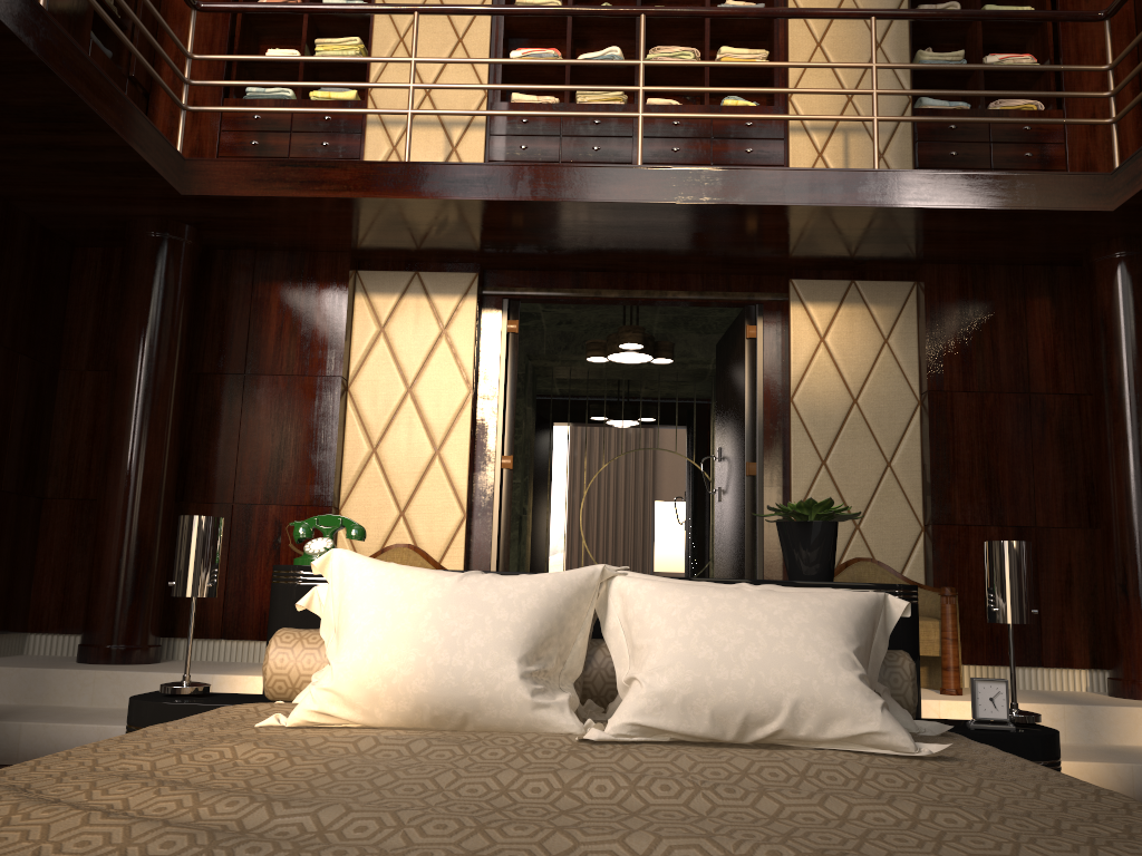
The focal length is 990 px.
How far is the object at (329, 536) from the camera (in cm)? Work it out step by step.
Endpoints: (292, 544), (361, 525)
Physical span ≈ 18.0 cm
Span in pixels = √((361 - 292)² + (544 - 525)²) = 72 px
Distance = focal length · physical span / span in pixels = 990 · 18.0 / 72 = 247.5 cm
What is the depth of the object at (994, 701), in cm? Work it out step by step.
Endpoints: (991, 679), (991, 730)
Physical span ≈ 10.5 cm
Span in pixels = 730 - 679 = 51 px
Distance = focal length · physical span / span in pixels = 990 · 10.5 / 51 = 203.8 cm
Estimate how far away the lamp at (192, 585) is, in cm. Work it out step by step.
Endpoints: (199, 514), (183, 696)
Physical span ≈ 40.8 cm
Span in pixels = √((199 - 183)² + (696 - 514)²) = 183 px
Distance = focal length · physical span / span in pixels = 990 · 40.8 / 183 = 220.7 cm
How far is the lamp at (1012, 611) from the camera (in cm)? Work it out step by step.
Endpoints: (1007, 540), (1018, 724)
Physical span ≈ 40.7 cm
Span in pixels = √((1018 - 1007)² + (724 - 540)²) = 184 px
Distance = focal length · physical span / span in pixels = 990 · 40.7 / 184 = 219.0 cm
